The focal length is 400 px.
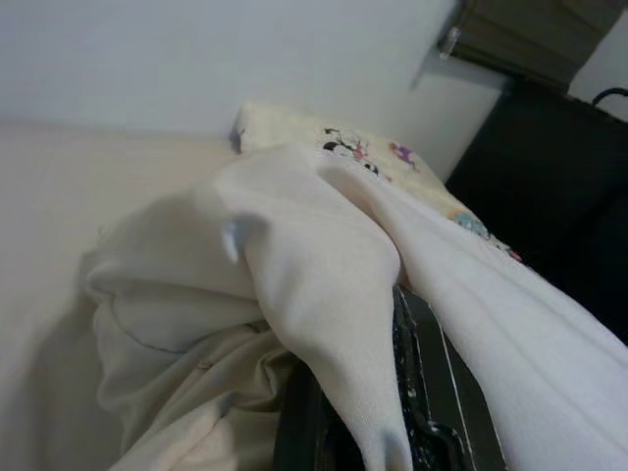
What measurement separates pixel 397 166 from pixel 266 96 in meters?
0.402

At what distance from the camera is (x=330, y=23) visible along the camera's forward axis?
0.885 metres

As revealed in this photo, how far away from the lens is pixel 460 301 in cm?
9.5

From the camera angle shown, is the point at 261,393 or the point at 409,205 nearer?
the point at 261,393

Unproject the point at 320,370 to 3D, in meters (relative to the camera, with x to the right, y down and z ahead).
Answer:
(0.000, 0.023, 0.067)

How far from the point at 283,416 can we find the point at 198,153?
849 millimetres

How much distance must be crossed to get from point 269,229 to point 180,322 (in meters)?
0.055

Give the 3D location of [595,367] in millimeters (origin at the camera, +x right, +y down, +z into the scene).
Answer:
(66, 31, 94)

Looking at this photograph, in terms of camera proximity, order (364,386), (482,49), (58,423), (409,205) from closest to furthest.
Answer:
(364,386) → (409,205) → (58,423) → (482,49)

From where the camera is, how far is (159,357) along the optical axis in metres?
0.134

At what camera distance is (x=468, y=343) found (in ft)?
0.274

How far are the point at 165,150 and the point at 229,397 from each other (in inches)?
32.11

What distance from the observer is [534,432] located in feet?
0.232

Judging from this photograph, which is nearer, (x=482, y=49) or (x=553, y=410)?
(x=553, y=410)

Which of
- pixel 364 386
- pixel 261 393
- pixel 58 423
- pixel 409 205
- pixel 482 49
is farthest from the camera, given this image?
pixel 482 49

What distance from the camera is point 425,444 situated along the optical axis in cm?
6.1

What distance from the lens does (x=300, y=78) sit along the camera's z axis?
0.940m

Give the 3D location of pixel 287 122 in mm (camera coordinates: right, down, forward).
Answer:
(-71, -273, 962)

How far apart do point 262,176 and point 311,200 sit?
0.018 metres

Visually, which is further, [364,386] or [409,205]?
[409,205]

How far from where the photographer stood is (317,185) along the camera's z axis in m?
0.113

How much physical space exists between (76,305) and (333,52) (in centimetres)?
76.4

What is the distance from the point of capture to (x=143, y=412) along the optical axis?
131 millimetres
